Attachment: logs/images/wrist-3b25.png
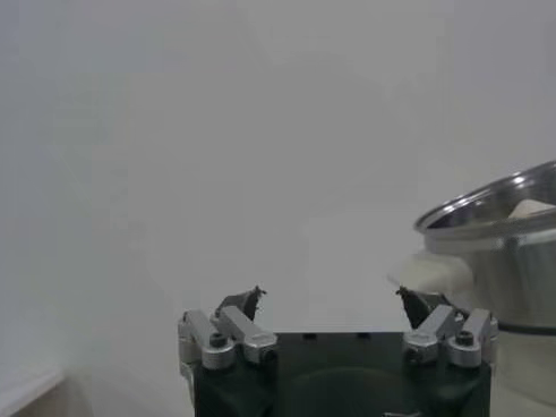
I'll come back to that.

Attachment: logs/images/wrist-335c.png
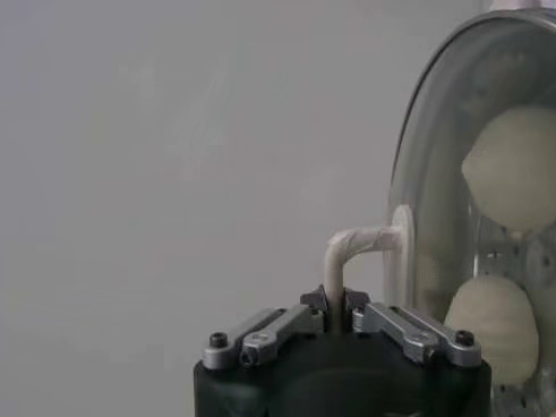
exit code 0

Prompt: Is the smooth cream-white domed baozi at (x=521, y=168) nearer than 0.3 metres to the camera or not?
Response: Yes

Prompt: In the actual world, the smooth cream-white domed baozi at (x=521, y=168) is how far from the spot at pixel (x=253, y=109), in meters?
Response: 0.444

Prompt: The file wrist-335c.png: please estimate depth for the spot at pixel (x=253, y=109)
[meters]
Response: 0.567

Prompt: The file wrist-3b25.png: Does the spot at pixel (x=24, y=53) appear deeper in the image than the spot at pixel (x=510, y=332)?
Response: Yes

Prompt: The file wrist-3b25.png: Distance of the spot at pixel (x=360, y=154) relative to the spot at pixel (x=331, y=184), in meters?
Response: 0.071

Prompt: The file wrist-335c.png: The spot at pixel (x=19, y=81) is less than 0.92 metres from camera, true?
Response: Yes

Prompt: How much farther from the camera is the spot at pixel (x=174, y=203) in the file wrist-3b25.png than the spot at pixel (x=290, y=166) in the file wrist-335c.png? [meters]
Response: 0.102

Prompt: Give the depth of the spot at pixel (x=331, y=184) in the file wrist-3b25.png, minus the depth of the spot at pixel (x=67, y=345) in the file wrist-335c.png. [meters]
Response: 0.112

